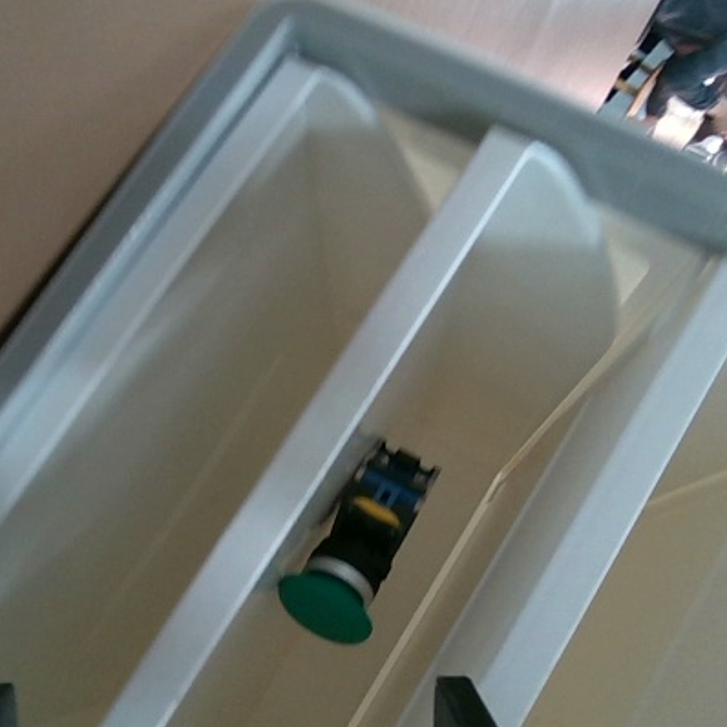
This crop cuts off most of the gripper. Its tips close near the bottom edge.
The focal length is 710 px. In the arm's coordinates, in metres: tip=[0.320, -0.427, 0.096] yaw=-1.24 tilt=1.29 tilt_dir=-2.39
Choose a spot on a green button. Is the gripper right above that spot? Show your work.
Green button: at (324, 603)
Going straight down, the gripper lands at: (178, 657)
Error right in the picture ≈ 0.050 m
Error up in the picture ≈ -0.111 m (measured in the arm's xy plane; from this camera angle, the point appears above the landing spot)
Picture right, in the arm's axes = (cos(yaw), sin(yaw)) = (cos(-1.24), sin(-1.24)) = (0.325, -0.946)
Picture up, in the arm's axes = (-sin(yaw), cos(yaw)) = (0.946, 0.325)
Move = error right * picture right + error up * picture up = 0.050 * (0.325, -0.946) + (-0.111) * (0.946, 0.325) = (-0.089, -0.083) m
New position = tip + move = (0.320, -0.427) + (-0.089, -0.083) = (0.231, -0.510) m
Length of the move = sqrt((-0.089)^2 + (-0.083)^2) = 0.122 m
Lined up (within 0.02 m)? 0.122 >= 0.02, so no
